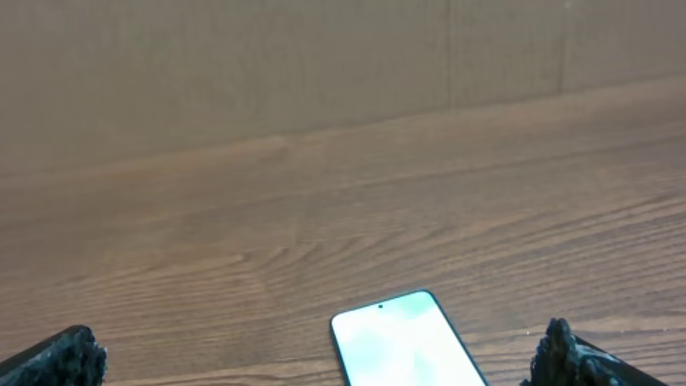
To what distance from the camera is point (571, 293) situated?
320 millimetres

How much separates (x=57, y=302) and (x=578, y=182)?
476mm

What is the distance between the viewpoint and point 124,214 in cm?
49.3

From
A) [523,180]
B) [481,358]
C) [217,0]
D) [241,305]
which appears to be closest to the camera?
[481,358]

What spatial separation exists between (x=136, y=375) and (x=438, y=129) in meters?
0.42

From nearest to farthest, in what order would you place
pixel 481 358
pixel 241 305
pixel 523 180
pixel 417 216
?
pixel 481 358, pixel 241 305, pixel 417 216, pixel 523 180

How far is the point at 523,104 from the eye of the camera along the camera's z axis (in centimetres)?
59.9

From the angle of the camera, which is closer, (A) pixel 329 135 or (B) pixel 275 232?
(B) pixel 275 232

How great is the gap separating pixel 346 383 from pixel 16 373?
0.765 feet

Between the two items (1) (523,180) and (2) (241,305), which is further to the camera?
(1) (523,180)

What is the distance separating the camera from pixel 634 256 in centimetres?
34.3

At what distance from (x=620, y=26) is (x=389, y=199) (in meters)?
0.39

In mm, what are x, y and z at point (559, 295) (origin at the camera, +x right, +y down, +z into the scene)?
(147, 70, 319)

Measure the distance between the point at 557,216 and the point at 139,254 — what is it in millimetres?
375

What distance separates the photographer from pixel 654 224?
14.55 inches

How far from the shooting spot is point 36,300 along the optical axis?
0.39 meters

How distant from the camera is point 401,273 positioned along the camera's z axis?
35.9 cm

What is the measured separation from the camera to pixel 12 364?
72mm

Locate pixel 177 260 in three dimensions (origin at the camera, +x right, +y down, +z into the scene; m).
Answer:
(-0.149, 0.061, 0.409)

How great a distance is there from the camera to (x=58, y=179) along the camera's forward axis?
59.9 cm

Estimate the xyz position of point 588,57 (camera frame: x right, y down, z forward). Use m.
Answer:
(0.316, -0.174, 0.601)

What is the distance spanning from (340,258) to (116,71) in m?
0.40
